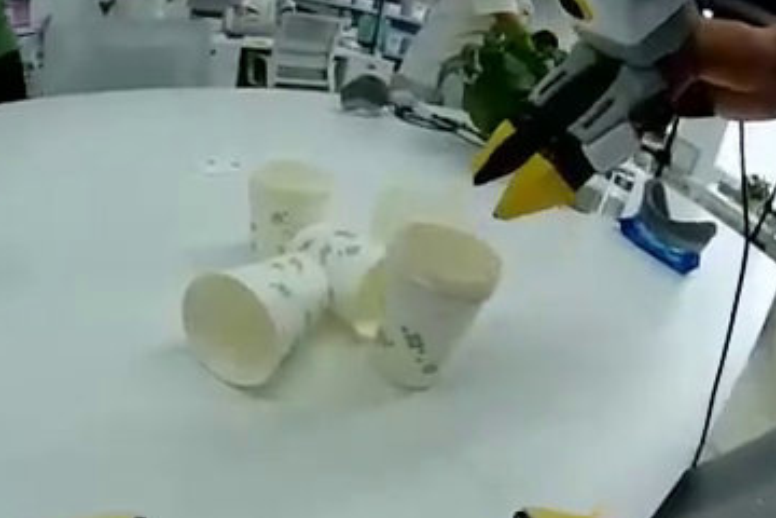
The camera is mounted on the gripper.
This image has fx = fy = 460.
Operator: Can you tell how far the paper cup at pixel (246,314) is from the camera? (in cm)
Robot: 26.3cm
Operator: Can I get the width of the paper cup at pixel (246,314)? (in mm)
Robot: 65mm
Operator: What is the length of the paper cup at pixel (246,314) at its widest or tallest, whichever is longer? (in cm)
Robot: 9.3cm
